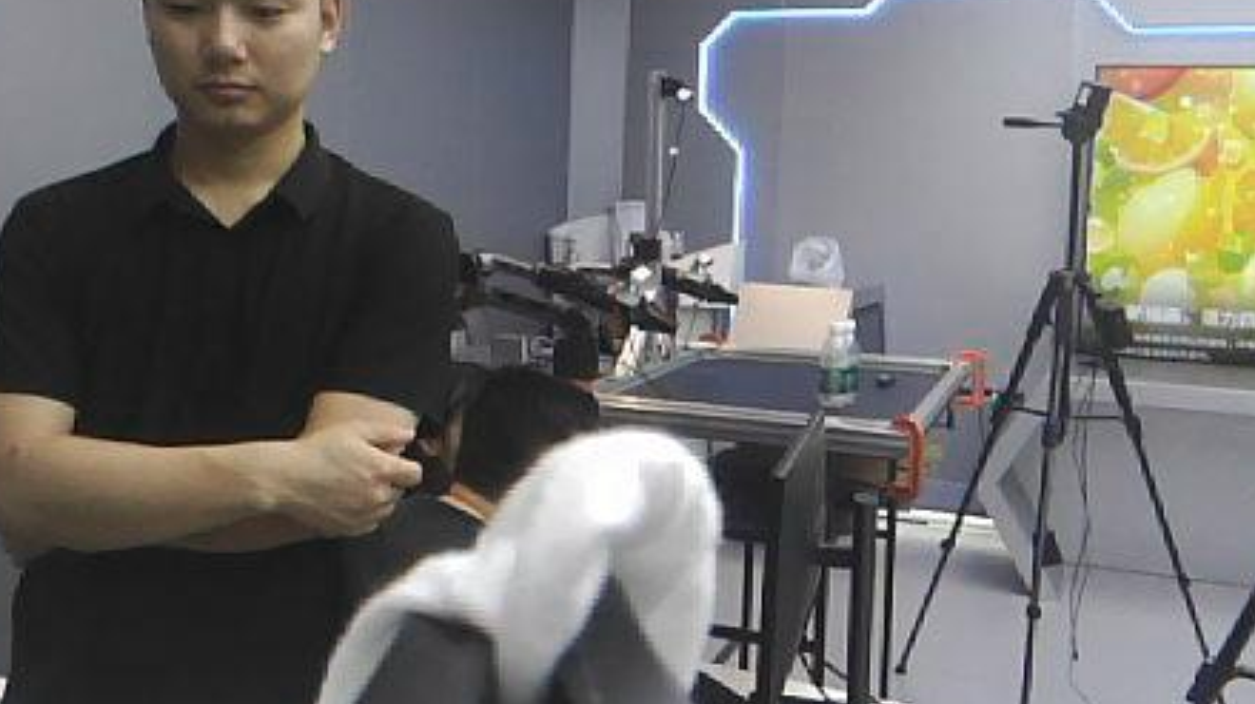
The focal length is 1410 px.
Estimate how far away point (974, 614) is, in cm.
426.8
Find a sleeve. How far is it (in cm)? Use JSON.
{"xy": [29, 352], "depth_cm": 115.9}
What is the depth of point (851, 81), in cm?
524.5
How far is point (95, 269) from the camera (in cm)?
118.3
